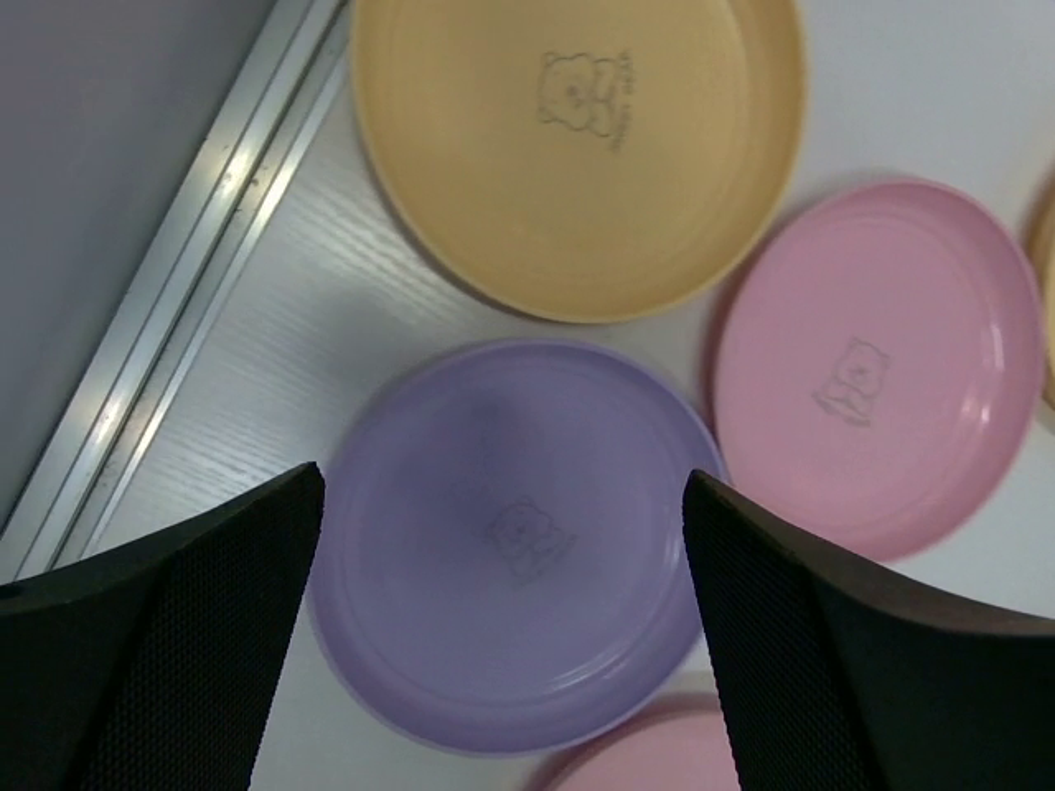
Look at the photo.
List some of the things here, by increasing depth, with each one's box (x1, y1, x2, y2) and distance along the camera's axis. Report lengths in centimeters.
yellow plate: [351, 0, 806, 323]; 28.6 cm
purple plate: [312, 341, 724, 755]; 30.9 cm
pink plate: [715, 180, 1043, 560]; 34.6 cm
yellow plate: [1030, 188, 1055, 407]; 35.2 cm
pink plate: [552, 710, 740, 791]; 35.4 cm

